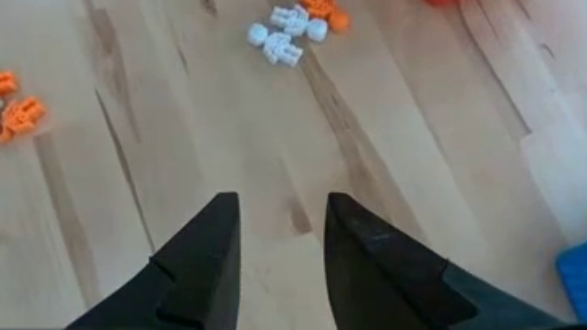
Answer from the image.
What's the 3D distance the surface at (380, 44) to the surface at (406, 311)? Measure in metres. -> 0.278
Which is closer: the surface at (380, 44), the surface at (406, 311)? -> surface at (406, 311)
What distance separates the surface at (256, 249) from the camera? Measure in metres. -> 0.295
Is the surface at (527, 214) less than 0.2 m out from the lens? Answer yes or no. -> no
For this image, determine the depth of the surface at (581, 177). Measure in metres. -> 0.325
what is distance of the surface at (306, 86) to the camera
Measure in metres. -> 0.319
